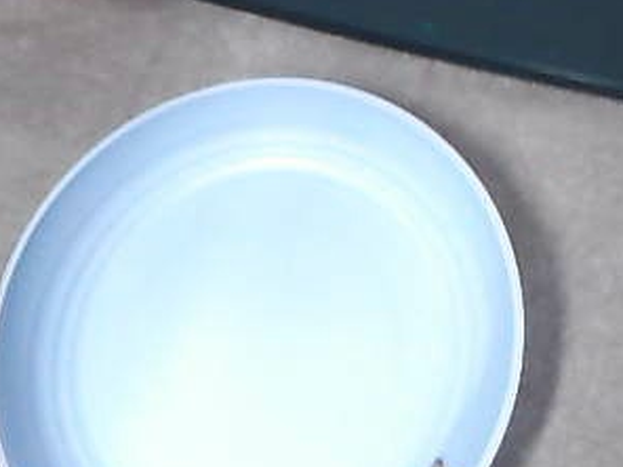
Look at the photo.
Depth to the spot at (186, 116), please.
37.1 cm from the camera.
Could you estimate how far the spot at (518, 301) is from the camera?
About 30.9 cm from the camera.
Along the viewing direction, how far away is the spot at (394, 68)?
Depth: 37.4 cm.
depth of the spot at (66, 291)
I'd estimate 37.6 cm.
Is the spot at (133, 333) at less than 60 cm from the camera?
yes
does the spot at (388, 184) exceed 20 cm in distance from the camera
yes
